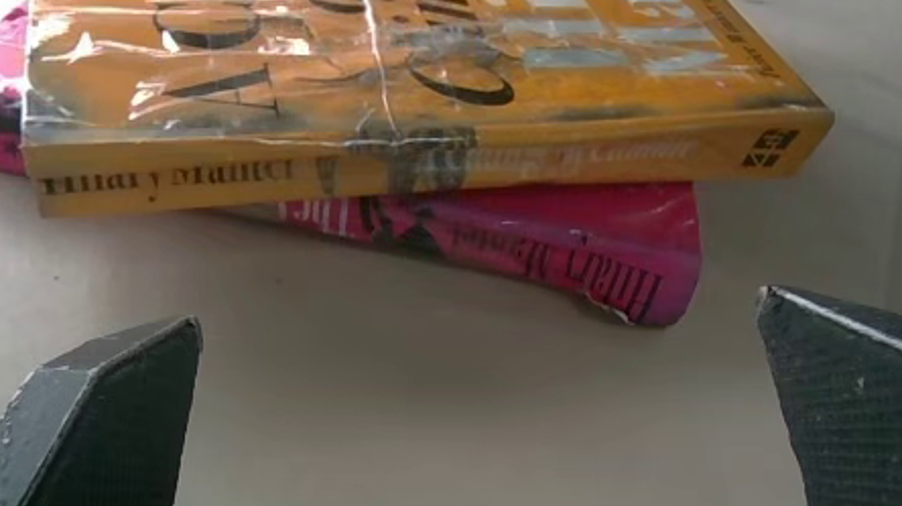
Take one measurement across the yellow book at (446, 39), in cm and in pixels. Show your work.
True size ≈ 21.4 cm
Endpoints: (31, 39), (760, 39)
Size in the image = 760 − 31 = 729 px
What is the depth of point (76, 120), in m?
0.178
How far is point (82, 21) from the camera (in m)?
0.207
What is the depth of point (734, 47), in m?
0.246
